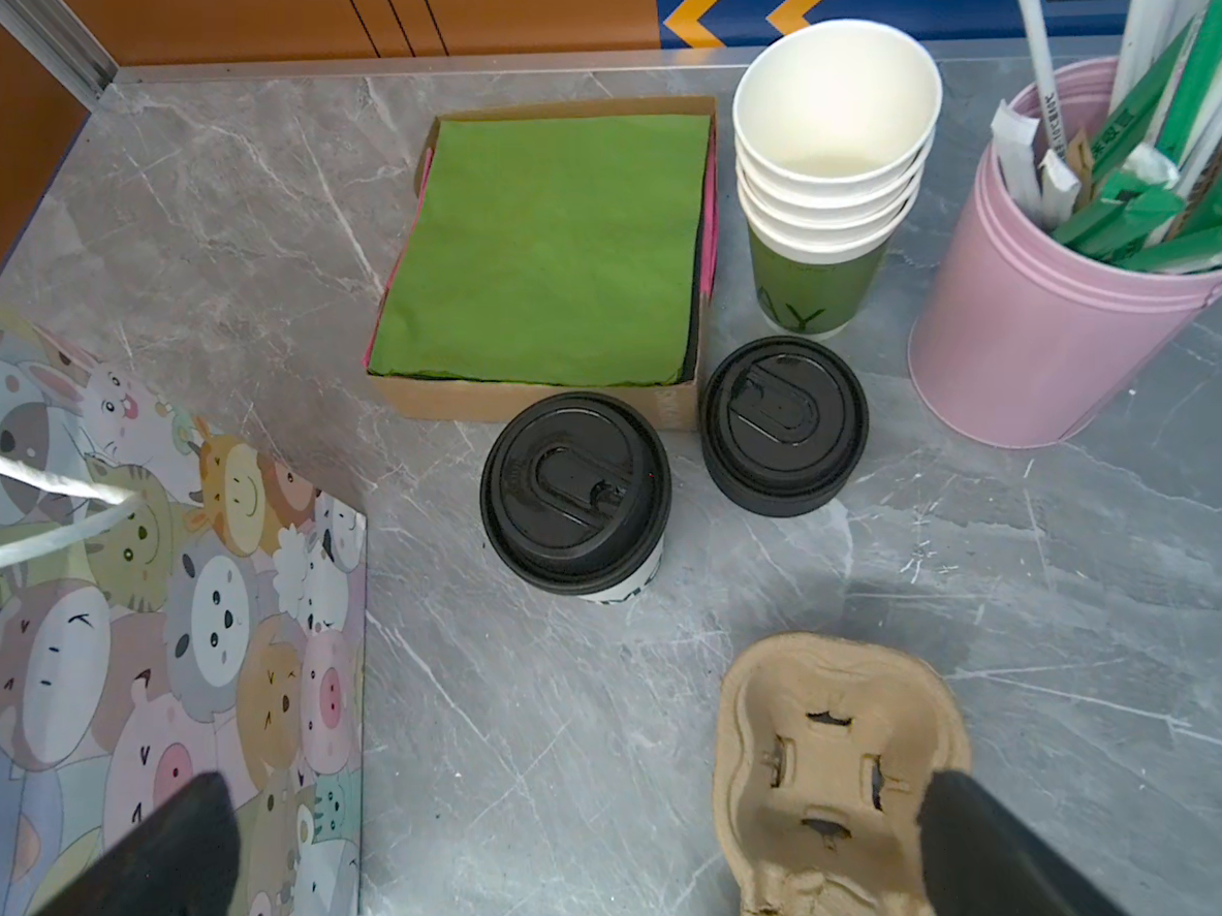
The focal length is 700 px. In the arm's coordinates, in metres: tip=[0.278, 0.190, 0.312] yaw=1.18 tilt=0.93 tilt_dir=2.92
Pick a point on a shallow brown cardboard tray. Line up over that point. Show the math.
Shallow brown cardboard tray: at (433, 400)
Spot straight below the gripper: (710, 788)
Gap right in the picture: about -0.158 m
Gap up in the picture: about 0.207 m
Picture right, in the arm's axes = (cos(yaw), sin(yaw)) = (cos(1.18), sin(1.18)) = (0.381, 0.925)
Picture up, in the arm's axes = (-sin(yaw), cos(yaw)) = (-0.925, 0.381)
Move = gap right * picture right + gap up * picture up = -0.158 * (0.381, 0.925) + 0.207 * (-0.925, 0.381) = (-0.252, -0.067) m
Target = tip + move = (0.278, 0.190) + (-0.252, -0.067) = (0.026, 0.123) m
Distance to move = sqrt((-0.252)^2 + (-0.067)^2) = 0.261 m
Lined up to begin with (within 0.02 m)? 0.261 >= 0.02, so no
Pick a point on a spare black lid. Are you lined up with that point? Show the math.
Spare black lid: at (782, 420)
Spot straight below the gripper: (710, 788)
Gap right in the picture: about 0.053 m
Gap up in the picture: about 0.165 m
Picture right, in the arm's axes = (cos(yaw), sin(yaw)) = (cos(1.18), sin(1.18)) = (0.381, 0.925)
Picture up, in the arm's axes = (-sin(yaw), cos(yaw)) = (-0.925, 0.381)
Move = gap right * picture right + gap up * picture up = 0.053 * (0.381, 0.925) + 0.165 * (-0.925, 0.381) = (-0.132, 0.112) m
Target = tip + move = (0.278, 0.190) + (-0.132, 0.112) = (0.146, 0.302) m
Distance to move = sqrt((-0.132)^2 + 0.112^2) = 0.173 m
Lined up (within 0.02 m)? 0.173 >= 0.02, so no
